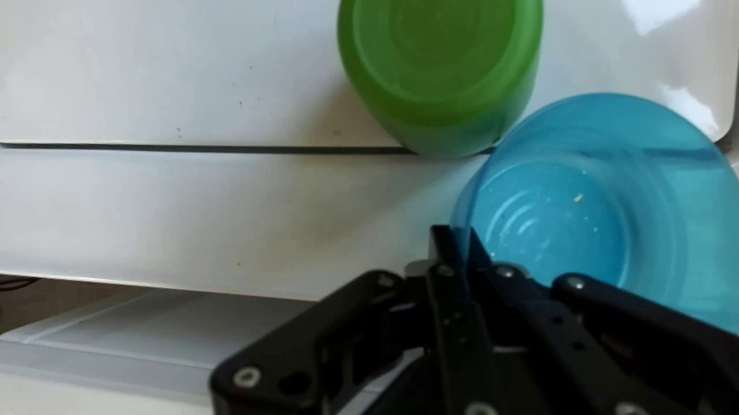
Say how far the upside-down green cup seen at (439, 69) is from the translucent blue cup seen at (549, 213). [m] Number only.
0.105
please estimate depth for the translucent blue cup seen at (549, 213)
[m] Number only.
0.190
Compute the depth of the surface at (621, 186) in camera coordinates. [m] Number only.
0.176
nearer the camera? the upside-down green cup seen at (439, 69) or the surface at (136, 29)
upside-down green cup seen at (439, 69)
Which object lies further away from the lens, the surface at (106, 304) or the surface at (71, 170)?
surface at (106, 304)
So how far away from us is the surface at (551, 22) in this picture in m? Number only.
0.197
Work out how far the surface at (403, 132) is from the camera's viewpoint. [m] Number only.
0.137
